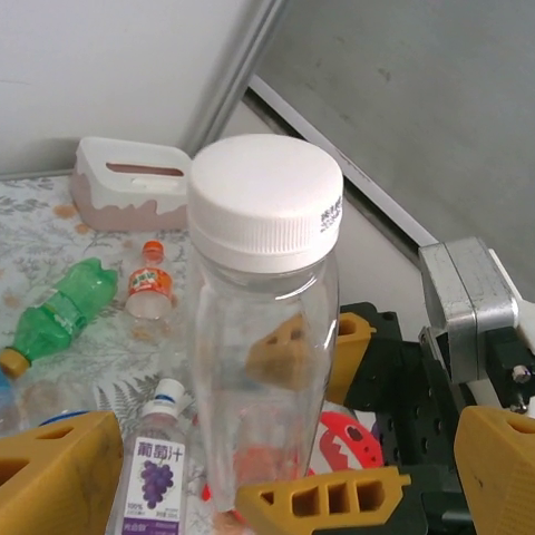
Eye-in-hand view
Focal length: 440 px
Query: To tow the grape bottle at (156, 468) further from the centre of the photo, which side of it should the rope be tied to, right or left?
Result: Left
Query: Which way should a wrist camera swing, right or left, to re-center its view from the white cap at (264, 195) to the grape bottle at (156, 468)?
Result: Left
